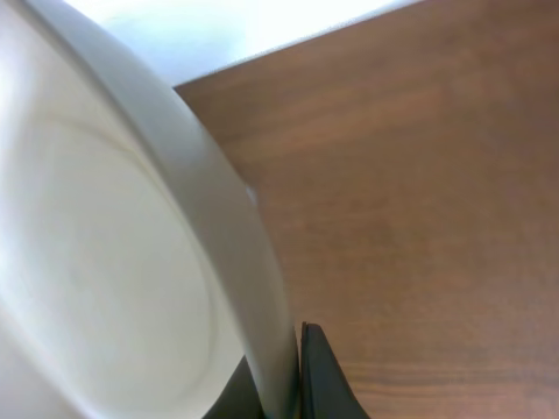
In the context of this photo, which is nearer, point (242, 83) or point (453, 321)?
point (453, 321)

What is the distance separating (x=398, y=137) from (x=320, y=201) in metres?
0.11

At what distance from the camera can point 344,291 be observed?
0.39m

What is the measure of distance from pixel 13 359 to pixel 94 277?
60 mm

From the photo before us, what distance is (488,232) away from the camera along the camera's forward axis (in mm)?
342

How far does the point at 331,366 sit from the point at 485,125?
1.194ft

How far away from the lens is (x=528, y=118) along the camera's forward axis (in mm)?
347

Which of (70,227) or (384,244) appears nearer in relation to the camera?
(70,227)

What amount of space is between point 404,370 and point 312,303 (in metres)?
0.11

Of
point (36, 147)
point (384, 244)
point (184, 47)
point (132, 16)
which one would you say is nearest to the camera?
point (36, 147)

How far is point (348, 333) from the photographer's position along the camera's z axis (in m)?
0.37

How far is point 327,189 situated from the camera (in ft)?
1.36

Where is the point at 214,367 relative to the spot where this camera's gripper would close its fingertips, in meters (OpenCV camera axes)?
(-0.021, 0.017, 0.029)

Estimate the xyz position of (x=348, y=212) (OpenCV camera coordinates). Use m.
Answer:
(0.073, 0.003, 0.399)

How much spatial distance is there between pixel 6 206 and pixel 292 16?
400mm

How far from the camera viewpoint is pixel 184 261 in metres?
0.11

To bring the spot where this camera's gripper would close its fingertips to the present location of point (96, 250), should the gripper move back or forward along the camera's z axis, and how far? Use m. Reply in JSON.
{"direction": "forward", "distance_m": 0.029}

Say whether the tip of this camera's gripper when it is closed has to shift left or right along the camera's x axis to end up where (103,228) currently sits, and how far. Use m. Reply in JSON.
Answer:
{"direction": "left", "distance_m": 0.056}

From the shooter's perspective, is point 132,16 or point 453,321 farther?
point 132,16

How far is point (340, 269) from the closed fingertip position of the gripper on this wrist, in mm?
303

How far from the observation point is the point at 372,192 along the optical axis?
39.4 centimetres

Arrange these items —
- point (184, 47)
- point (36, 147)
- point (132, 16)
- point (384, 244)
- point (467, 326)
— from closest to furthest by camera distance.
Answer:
1. point (36, 147)
2. point (467, 326)
3. point (384, 244)
4. point (132, 16)
5. point (184, 47)

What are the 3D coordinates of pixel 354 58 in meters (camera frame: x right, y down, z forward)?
(0.087, -0.174, 0.434)

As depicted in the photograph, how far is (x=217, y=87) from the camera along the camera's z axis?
1.677ft

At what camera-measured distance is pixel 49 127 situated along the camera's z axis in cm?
11.0

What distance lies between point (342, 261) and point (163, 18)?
0.34 meters

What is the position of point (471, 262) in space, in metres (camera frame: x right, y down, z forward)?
(0.174, 0.048, 0.343)
